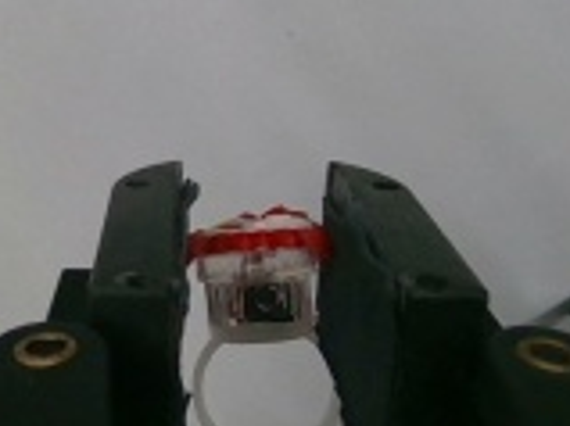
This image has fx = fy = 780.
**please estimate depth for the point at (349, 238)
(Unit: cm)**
8.4

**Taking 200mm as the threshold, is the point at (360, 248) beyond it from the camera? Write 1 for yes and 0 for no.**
0

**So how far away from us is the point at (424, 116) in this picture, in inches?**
8.2

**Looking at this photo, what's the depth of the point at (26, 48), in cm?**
21.8

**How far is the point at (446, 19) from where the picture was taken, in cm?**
22.0

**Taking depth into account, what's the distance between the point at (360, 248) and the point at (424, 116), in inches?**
5.3

